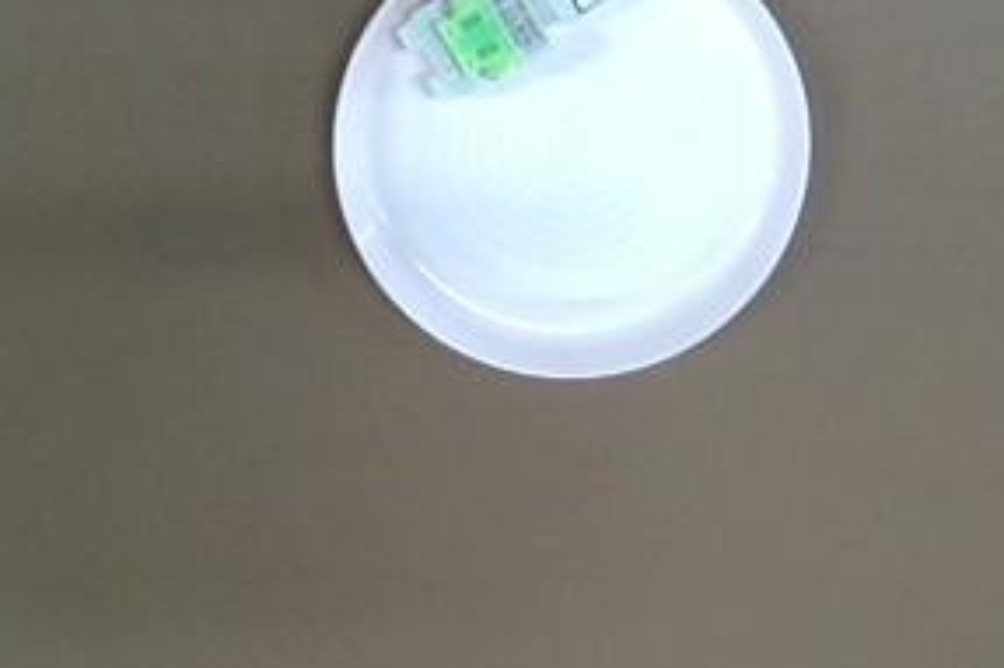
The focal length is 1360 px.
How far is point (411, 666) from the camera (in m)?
0.605
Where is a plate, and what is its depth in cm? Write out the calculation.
Pixel: (578, 218)
Edge pixels: (334, 145), (809, 145)
Size in pixels = 809 - 334 = 475 px
Actual size: about 18.5 cm
Depth = focal length * actual size / size in pixels = 1360 * 18.5 / 475 = 53.0 cm
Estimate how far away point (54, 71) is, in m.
0.510
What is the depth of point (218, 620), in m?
0.588
